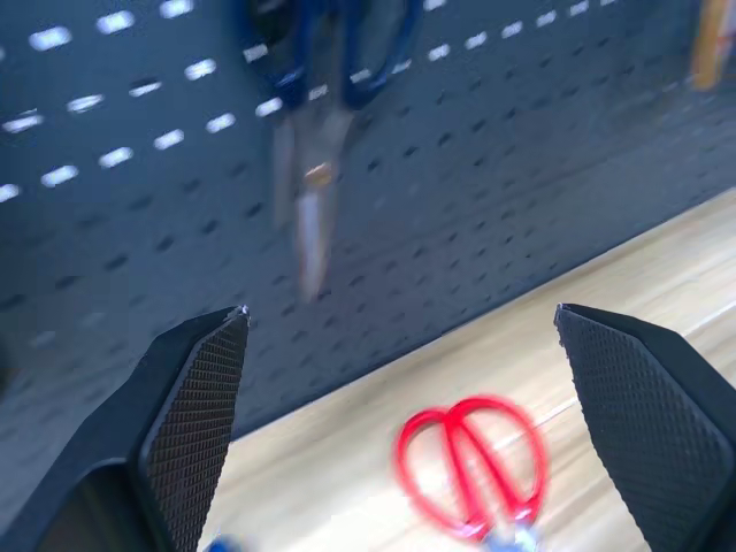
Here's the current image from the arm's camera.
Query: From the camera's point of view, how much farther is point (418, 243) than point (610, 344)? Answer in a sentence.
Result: The gap is 0.219 metres.
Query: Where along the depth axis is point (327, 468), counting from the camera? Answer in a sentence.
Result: Its depth is about 0.300 metres.
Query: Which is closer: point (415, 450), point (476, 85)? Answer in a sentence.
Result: The nearer one is point (476, 85).
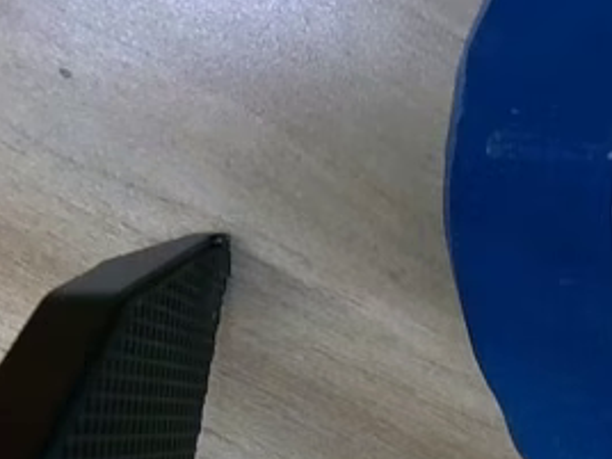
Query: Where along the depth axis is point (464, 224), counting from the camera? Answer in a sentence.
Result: Its depth is about 0.101 metres.
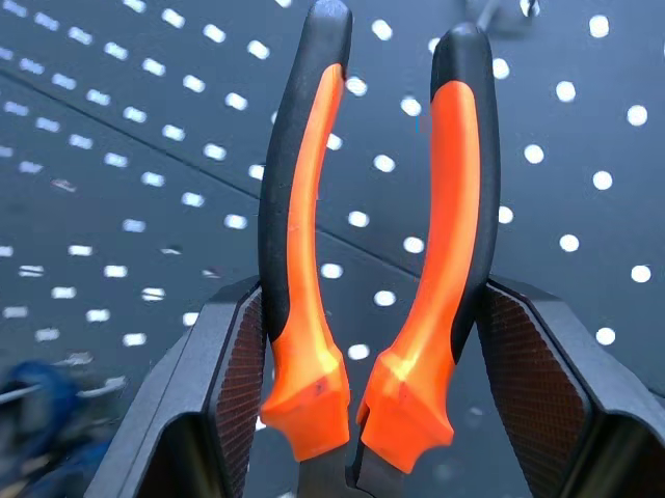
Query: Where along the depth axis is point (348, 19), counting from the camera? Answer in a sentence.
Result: Its depth is about 0.092 metres.
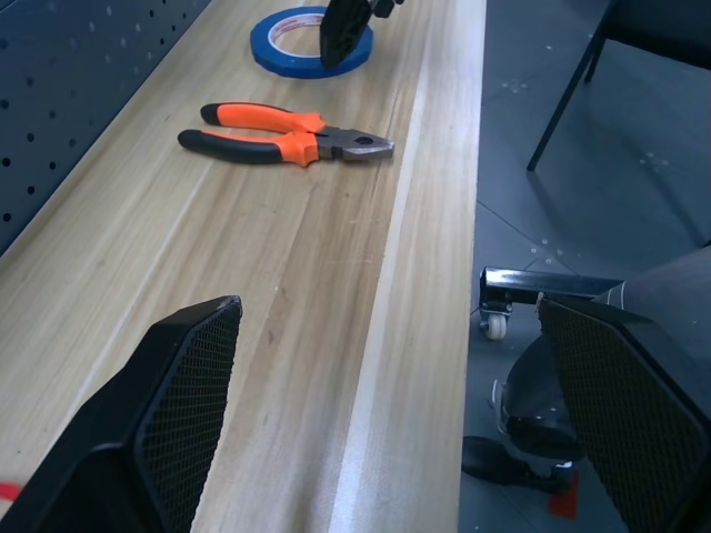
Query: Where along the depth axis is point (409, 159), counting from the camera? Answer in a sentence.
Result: Its depth is about 0.311 metres.
